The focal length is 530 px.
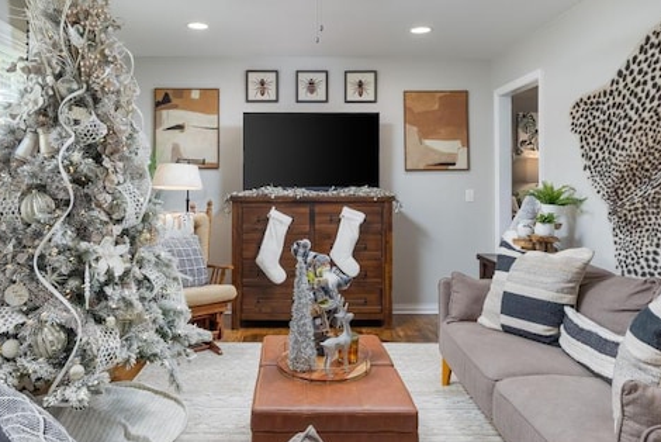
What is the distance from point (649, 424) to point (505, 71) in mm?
3991

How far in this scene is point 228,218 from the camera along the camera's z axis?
16.7ft

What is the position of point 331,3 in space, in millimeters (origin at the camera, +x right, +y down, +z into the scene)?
(1, -1445, 3468)

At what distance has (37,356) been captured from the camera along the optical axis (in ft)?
7.47

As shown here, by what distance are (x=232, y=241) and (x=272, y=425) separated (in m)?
2.83

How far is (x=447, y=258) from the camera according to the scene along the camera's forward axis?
5232 millimetres

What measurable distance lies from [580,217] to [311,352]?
226 centimetres

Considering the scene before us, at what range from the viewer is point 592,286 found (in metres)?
2.70

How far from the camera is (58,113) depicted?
7.82 feet

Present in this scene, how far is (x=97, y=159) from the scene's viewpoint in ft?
8.23

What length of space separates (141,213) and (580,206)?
2.75 metres

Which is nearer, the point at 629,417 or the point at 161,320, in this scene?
the point at 629,417

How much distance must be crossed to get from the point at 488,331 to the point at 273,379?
1.27 meters

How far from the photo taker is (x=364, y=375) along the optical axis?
7.34ft

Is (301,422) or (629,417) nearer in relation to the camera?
(629,417)

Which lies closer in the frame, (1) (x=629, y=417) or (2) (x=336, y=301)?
(1) (x=629, y=417)

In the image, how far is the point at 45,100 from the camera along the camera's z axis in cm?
237

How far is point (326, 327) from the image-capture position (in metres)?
2.44

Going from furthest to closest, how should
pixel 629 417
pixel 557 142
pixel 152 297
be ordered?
pixel 557 142 → pixel 152 297 → pixel 629 417

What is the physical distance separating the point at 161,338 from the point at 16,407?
6.01 feet

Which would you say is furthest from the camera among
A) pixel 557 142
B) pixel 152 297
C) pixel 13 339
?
pixel 557 142

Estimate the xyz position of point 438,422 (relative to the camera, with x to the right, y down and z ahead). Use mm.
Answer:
(547, 1034, 2760)

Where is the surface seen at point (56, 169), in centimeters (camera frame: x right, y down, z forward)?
(-125, -24, 233)
